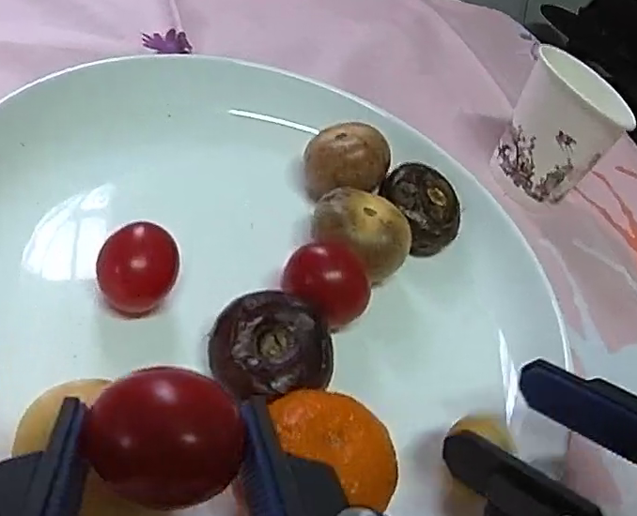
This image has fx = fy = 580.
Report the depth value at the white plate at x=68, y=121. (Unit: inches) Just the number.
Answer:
8.7
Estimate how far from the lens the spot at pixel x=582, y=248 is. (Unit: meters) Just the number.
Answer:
0.338
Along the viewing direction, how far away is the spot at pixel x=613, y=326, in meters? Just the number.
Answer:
0.300
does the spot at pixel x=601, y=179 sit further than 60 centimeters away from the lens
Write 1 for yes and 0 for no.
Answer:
0
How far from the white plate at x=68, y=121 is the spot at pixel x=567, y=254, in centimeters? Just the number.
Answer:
28.2
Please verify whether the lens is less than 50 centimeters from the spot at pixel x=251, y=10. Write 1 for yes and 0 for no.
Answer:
1
